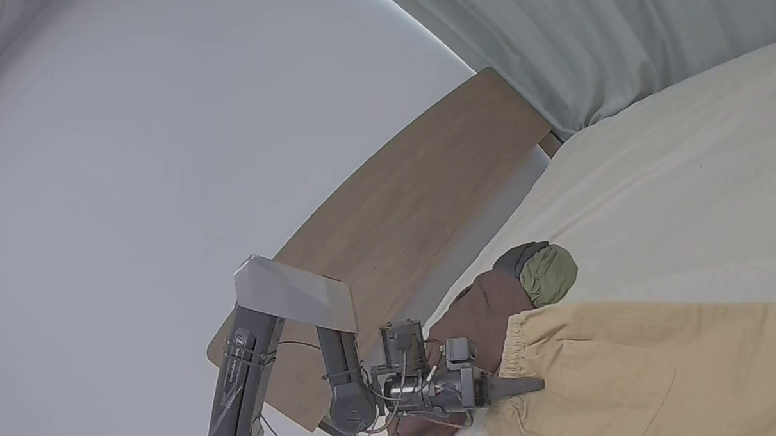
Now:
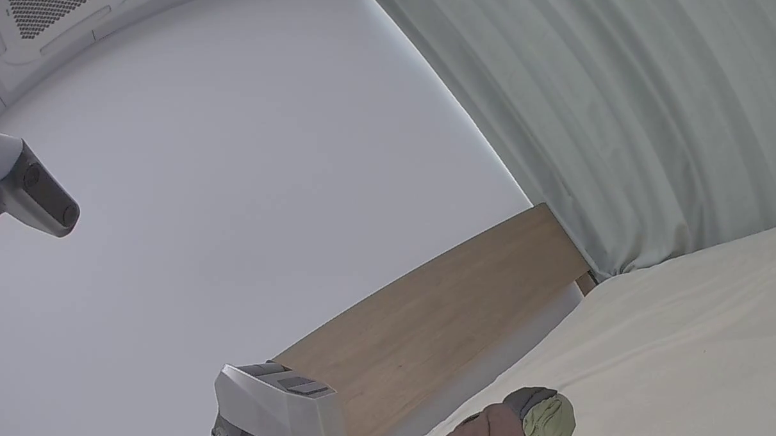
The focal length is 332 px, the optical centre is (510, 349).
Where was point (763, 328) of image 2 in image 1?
[758, 136]
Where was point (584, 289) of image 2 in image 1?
[549, 150]
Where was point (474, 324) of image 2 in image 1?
[442, 206]
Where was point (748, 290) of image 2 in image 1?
[732, 108]
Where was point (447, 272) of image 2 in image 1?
[400, 158]
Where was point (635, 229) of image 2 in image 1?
[595, 75]
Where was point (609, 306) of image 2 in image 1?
[582, 156]
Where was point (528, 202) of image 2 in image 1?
[471, 70]
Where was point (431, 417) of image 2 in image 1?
[423, 306]
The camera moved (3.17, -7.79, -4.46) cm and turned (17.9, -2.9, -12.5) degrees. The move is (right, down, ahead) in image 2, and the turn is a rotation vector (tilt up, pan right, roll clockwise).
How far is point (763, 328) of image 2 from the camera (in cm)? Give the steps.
In image 1: (758, 136)
Lens distortion: too large to triangulate
Depth ≈ 49.9 cm
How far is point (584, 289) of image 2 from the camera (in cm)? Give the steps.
In image 1: (549, 150)
Lens distortion: too large to triangulate
Depth ≈ 154.4 cm
